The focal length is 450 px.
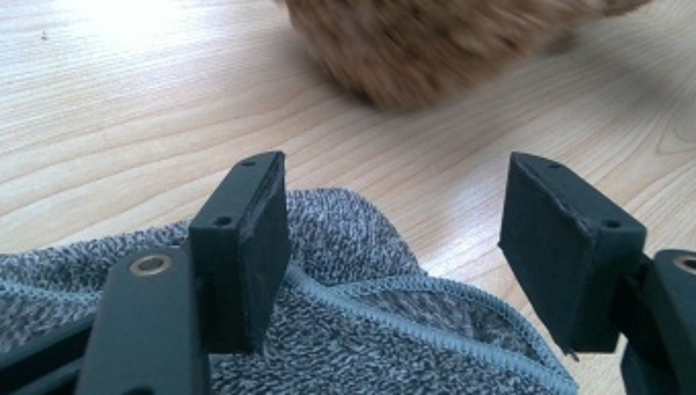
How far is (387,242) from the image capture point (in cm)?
16.1

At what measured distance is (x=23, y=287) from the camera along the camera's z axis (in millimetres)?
111

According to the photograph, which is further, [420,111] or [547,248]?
[420,111]

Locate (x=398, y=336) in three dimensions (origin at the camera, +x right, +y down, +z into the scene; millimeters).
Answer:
(15, 42, 135)

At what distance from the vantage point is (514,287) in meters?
0.179

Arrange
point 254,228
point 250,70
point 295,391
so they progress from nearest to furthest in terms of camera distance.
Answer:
point 254,228, point 295,391, point 250,70

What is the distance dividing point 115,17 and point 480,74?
0.186 meters

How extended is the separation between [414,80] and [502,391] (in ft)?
0.457

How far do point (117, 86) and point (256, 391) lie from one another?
154 mm

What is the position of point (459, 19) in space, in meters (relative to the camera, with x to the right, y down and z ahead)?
(0.046, -0.073, 0.180)

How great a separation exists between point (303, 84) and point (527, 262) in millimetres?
162

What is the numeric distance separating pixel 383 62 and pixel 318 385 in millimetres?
143

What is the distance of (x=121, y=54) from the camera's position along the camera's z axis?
216mm

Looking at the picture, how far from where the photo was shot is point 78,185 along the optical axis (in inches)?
6.71

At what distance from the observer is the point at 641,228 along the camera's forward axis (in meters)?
0.073

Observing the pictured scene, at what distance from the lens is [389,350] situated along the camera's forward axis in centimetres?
13.1

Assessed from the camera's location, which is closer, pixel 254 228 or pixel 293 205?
pixel 254 228

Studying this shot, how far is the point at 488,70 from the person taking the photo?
19.8cm

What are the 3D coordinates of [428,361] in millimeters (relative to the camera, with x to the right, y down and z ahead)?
(24, 47, 128)

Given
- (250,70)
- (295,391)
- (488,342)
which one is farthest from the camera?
(250,70)

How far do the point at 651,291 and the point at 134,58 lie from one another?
0.226 metres

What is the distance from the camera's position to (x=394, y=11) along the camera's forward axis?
0.617 feet

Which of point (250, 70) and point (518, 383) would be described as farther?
point (250, 70)
